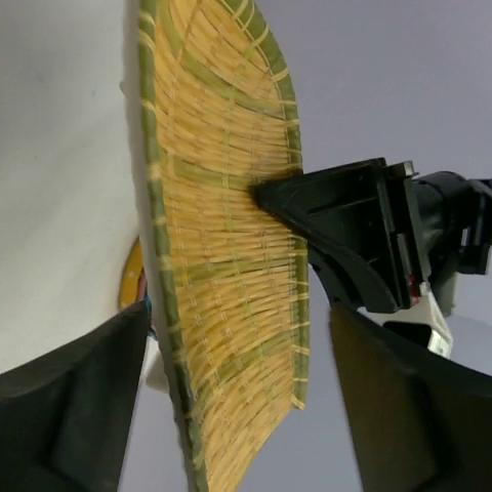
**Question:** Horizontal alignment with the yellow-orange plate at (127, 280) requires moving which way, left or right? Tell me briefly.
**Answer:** That's left.

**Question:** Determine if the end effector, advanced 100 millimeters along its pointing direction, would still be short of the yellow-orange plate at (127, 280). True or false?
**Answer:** True

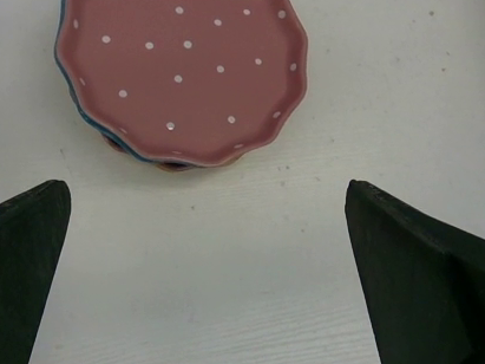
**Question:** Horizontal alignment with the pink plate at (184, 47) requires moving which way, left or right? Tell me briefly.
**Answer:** That's left.

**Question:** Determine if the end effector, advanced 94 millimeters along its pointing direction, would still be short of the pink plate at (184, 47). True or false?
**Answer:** True

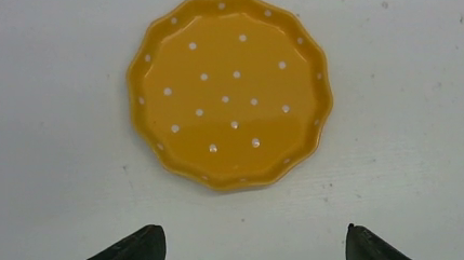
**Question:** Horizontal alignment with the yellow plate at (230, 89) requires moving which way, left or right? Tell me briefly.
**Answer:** That's left.

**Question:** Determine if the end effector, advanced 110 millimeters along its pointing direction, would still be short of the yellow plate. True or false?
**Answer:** True

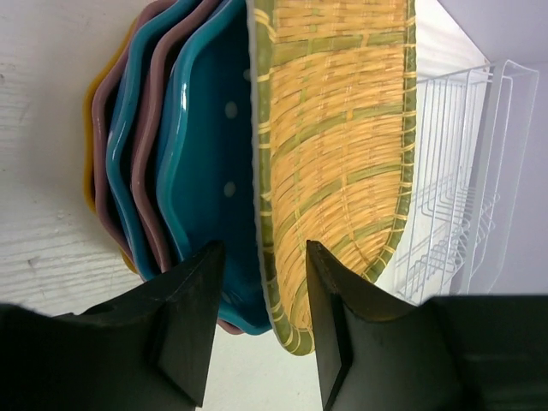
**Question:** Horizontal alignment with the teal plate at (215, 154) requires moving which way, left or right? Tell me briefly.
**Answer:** That's left.

